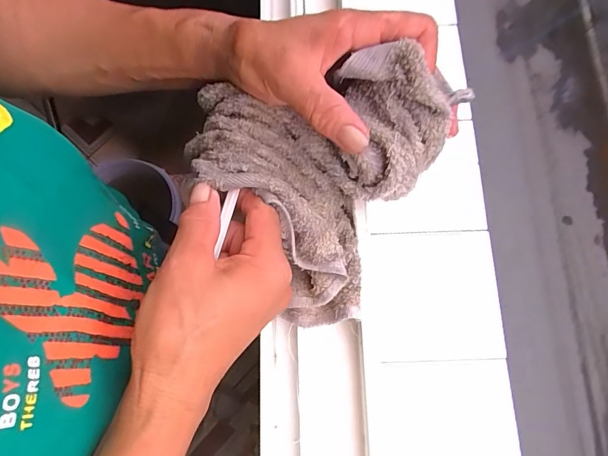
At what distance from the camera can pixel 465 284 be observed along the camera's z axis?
1.061 feet

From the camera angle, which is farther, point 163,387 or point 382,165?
point 382,165

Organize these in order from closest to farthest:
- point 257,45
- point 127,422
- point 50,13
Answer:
point 127,422 < point 257,45 < point 50,13

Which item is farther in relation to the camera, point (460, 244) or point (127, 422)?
point (460, 244)

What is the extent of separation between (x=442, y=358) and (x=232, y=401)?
0.920 m

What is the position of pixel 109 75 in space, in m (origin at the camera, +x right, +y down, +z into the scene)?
(-0.141, -0.110, 0.302)

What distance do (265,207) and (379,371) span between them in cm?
15.1

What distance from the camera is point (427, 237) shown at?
0.332 m

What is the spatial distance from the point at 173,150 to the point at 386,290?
101.9cm

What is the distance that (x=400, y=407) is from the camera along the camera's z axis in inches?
11.84

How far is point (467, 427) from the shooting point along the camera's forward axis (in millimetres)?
297

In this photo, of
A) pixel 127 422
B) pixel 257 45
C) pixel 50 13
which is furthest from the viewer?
pixel 50 13

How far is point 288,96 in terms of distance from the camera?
0.237m

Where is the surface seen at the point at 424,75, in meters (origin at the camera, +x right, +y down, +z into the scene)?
(0.067, -0.085, 0.228)

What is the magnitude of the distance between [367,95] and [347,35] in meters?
0.036

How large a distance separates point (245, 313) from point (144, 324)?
0.049 m

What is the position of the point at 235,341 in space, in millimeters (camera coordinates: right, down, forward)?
(-35, 59, 214)

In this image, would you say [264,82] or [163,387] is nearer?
[163,387]

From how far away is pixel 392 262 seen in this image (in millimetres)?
329

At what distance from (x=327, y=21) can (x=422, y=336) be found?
0.228 m

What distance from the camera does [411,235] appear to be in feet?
1.091

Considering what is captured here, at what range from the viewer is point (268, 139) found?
259 millimetres

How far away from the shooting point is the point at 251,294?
0.693 ft
